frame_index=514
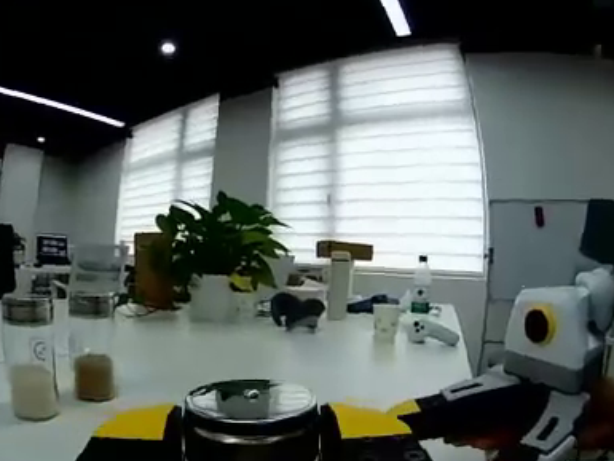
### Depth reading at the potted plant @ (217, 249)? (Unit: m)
0.88 m.

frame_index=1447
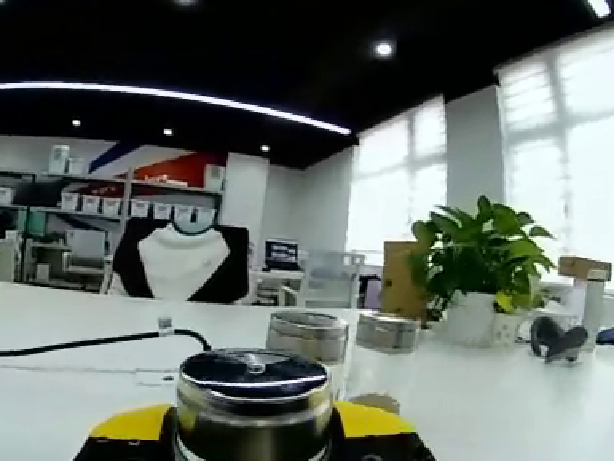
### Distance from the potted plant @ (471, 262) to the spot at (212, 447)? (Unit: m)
0.78 m.

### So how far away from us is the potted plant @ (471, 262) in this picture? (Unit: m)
0.73 m.

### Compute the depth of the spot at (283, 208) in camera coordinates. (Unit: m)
5.52 m.

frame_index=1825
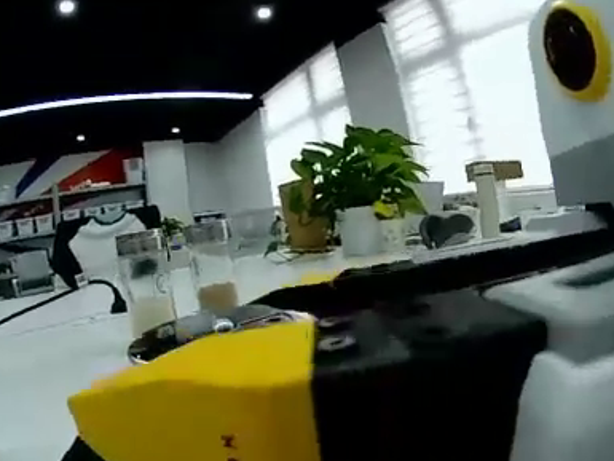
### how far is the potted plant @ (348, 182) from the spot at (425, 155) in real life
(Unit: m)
1.88 m.

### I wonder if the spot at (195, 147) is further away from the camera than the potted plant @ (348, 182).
Yes.

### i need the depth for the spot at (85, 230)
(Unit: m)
1.08 m.

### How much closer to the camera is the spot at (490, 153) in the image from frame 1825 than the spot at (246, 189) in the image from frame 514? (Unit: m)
0.82 m.

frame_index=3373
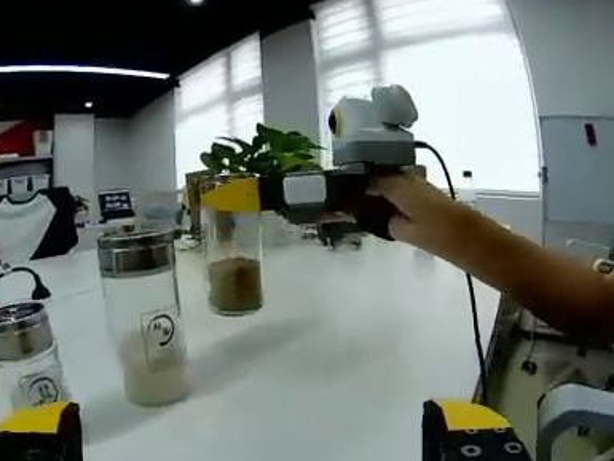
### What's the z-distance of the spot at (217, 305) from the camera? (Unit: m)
0.28 m.

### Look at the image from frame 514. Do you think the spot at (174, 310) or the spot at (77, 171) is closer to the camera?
The spot at (174, 310).

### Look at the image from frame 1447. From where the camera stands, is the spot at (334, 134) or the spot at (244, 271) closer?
The spot at (244, 271).

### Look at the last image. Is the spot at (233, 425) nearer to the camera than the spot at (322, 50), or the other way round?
The spot at (233, 425).

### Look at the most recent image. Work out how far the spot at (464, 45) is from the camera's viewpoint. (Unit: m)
1.95 m.

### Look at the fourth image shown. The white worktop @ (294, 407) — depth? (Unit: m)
0.21 m.

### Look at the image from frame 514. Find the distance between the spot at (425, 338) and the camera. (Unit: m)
0.78 m.

